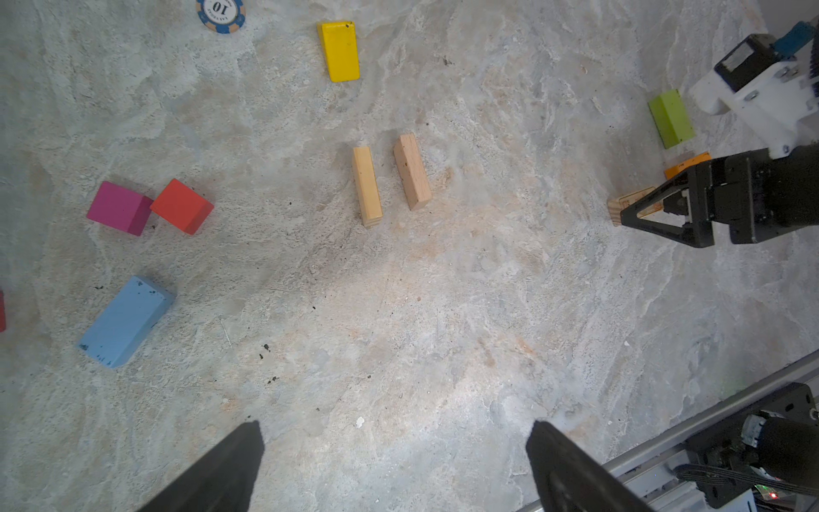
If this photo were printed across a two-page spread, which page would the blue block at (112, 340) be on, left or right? left
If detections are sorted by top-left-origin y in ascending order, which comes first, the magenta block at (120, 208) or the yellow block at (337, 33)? the yellow block
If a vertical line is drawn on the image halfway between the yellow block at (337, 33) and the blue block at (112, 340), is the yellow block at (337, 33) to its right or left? right
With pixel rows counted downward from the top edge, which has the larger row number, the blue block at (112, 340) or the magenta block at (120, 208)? the blue block
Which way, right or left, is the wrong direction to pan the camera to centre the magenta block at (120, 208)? right
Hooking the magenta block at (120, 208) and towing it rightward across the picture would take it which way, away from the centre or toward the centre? toward the centre
